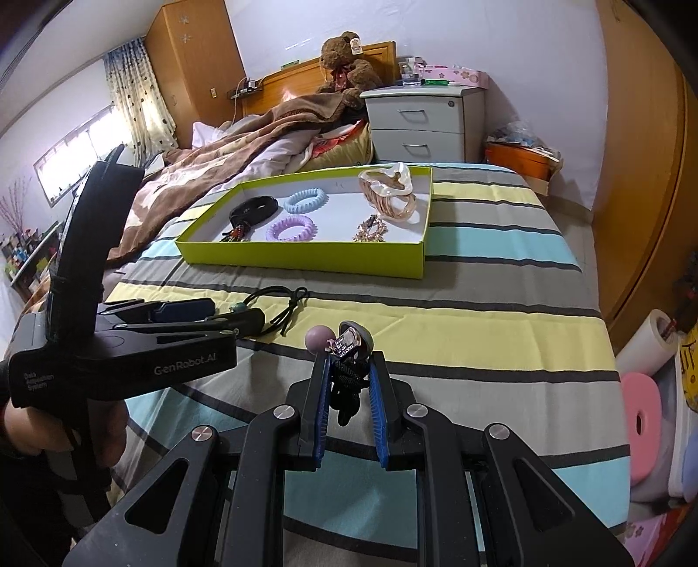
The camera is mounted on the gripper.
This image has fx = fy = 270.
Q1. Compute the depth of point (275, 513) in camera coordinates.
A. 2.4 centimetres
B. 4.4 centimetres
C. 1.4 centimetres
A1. B.

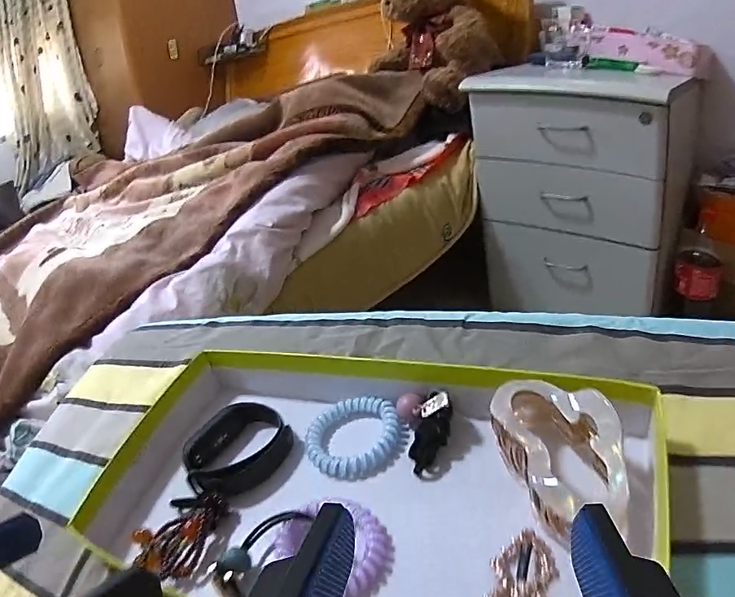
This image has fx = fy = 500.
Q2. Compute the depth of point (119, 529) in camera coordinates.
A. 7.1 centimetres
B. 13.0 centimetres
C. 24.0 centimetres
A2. C.

